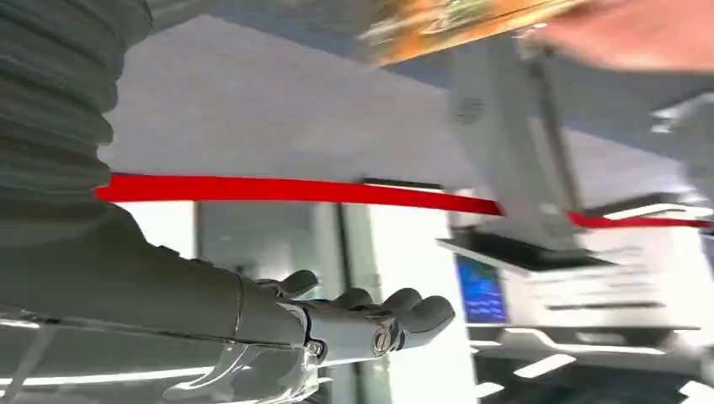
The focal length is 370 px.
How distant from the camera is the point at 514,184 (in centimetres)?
101.5

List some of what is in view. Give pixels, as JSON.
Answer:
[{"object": "orange card", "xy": [459, 20]}]

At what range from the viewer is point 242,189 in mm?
717

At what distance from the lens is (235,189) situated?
70.8 centimetres

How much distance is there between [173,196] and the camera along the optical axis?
639mm

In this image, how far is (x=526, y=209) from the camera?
99.2 centimetres

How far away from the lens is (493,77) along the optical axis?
1095 millimetres
